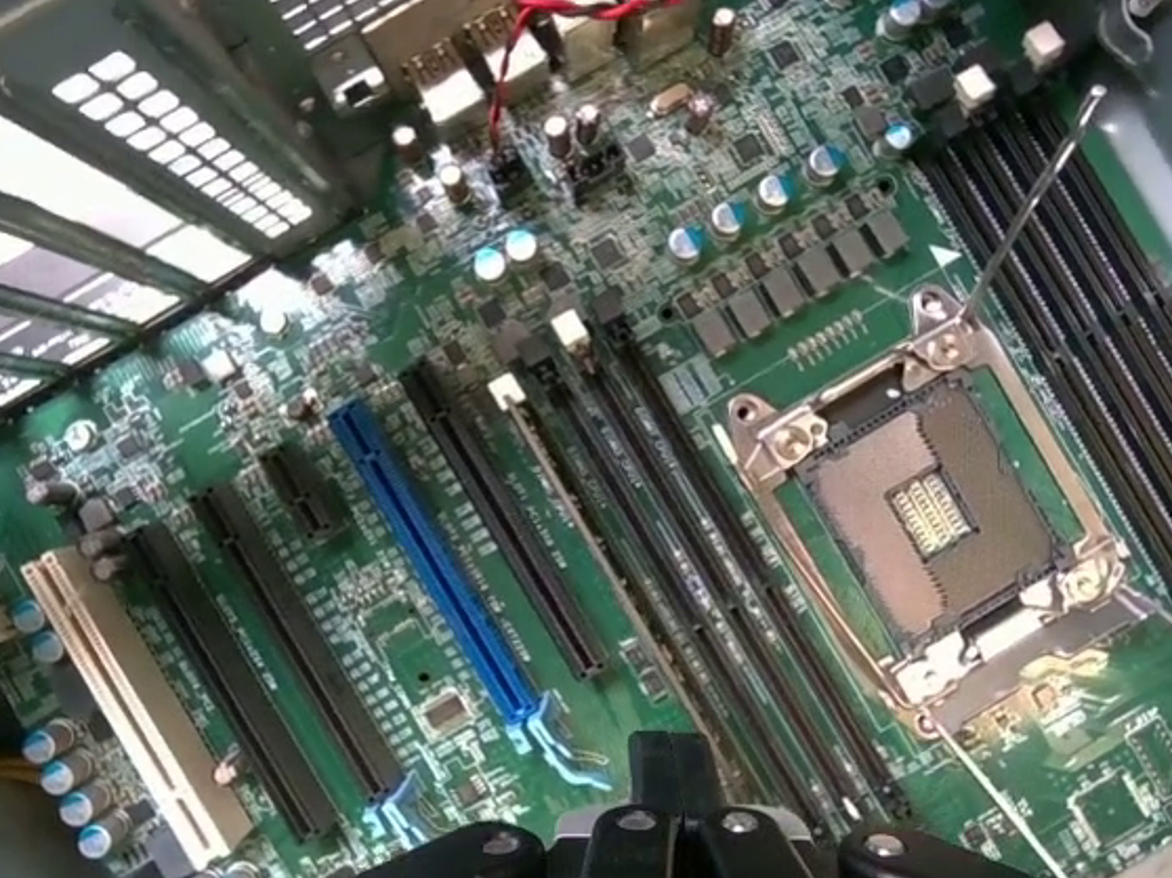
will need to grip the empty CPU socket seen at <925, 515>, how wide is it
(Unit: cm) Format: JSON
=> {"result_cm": 4.9}
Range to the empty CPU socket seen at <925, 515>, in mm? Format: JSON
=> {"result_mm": 218}
